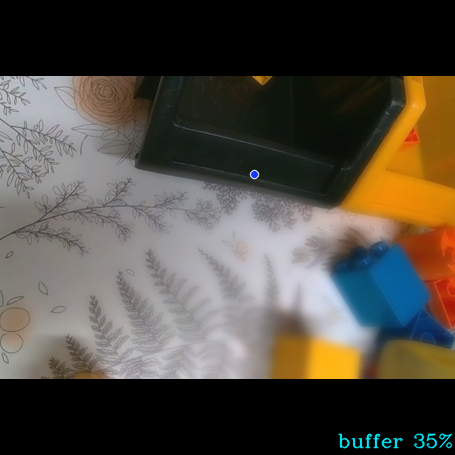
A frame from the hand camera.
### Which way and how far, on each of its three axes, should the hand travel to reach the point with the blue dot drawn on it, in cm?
3.8 cm to the right, 0.5 cm up and 12.3 cm forward.

